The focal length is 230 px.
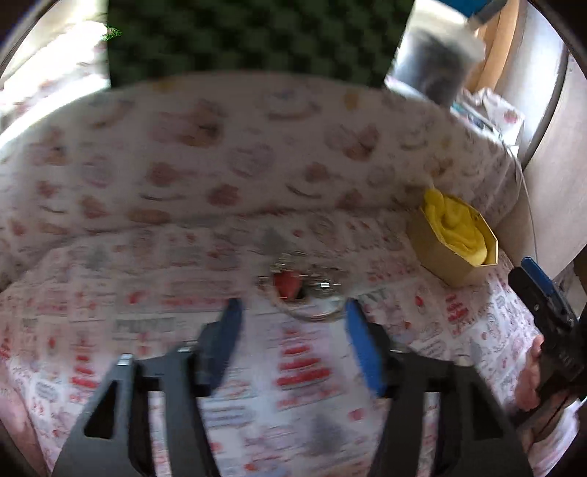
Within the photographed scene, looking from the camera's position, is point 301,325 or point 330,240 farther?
point 330,240

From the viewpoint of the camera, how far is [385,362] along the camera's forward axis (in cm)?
7.0

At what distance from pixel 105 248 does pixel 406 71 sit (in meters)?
0.35

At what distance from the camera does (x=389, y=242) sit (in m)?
0.23

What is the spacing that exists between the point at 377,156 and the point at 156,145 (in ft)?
0.62

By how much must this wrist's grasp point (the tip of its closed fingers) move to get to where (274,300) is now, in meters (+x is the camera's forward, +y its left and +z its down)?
(0.038, 0.013, 0.007)

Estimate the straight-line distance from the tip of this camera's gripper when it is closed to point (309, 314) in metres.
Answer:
0.04

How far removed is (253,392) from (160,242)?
0.14m

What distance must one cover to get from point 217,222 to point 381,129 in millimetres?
170

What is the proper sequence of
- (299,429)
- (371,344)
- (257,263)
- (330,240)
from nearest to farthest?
(371,344) → (299,429) → (257,263) → (330,240)

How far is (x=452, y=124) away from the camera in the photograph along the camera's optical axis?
16.5cm

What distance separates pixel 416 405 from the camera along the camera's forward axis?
0.05 meters

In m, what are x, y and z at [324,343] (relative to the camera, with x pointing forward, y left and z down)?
(0.154, -0.024, 0.072)

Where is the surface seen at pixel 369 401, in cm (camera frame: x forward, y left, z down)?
(12.8, -5.6, 11.4)

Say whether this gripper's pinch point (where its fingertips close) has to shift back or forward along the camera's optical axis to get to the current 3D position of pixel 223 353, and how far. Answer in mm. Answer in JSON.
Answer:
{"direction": "back", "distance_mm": 49}

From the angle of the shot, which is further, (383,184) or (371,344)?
(383,184)

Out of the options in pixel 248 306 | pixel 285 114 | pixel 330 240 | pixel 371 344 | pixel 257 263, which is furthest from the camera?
pixel 330 240

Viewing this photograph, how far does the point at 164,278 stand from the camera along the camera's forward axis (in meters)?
0.16

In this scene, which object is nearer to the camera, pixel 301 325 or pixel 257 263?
pixel 301 325

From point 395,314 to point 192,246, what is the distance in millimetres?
185

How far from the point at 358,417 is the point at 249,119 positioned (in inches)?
8.77

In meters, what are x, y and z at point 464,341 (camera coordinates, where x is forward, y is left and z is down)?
(0.163, -0.174, 0.097)

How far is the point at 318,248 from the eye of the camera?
206mm

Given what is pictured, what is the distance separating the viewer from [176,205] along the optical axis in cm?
17.8

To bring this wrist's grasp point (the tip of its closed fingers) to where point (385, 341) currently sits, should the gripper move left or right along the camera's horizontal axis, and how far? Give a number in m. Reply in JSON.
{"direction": "right", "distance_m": 0.039}

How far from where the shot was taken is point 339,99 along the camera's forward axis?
0.450 feet

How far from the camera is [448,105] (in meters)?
0.17
